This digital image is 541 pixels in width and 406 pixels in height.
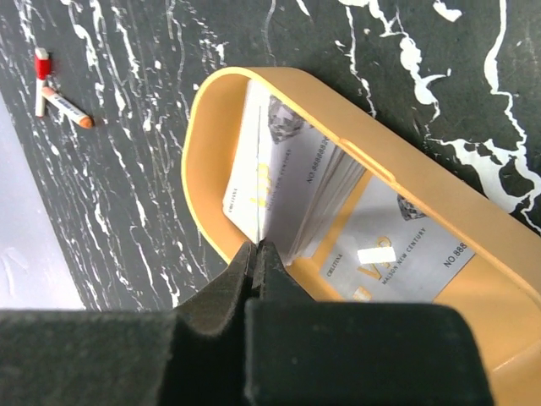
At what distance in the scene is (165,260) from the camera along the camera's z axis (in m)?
0.36

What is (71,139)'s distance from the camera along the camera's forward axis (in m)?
0.46

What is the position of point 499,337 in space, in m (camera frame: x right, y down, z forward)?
(0.095, 0.056, 0.148)

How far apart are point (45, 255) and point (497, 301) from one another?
742mm

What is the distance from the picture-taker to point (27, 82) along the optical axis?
0.52 m

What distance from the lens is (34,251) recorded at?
670 millimetres

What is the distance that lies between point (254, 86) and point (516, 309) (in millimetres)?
148

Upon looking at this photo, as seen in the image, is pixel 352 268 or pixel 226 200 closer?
pixel 352 268

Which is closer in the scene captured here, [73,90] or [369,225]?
[369,225]

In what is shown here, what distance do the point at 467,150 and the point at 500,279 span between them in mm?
53

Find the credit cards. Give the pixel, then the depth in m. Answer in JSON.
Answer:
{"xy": [297, 182], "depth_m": 0.173}

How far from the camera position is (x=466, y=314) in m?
0.16

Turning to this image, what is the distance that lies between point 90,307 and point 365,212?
60.6 cm

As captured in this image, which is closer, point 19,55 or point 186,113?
point 186,113

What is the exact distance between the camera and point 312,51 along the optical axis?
18.0cm

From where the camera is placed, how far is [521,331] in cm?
14.1

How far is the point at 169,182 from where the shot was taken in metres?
0.32

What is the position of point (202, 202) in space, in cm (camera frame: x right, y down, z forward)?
(-4.0, 0.0, 21.8)

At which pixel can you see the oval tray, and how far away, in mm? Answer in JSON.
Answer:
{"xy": [509, 245], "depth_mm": 113}
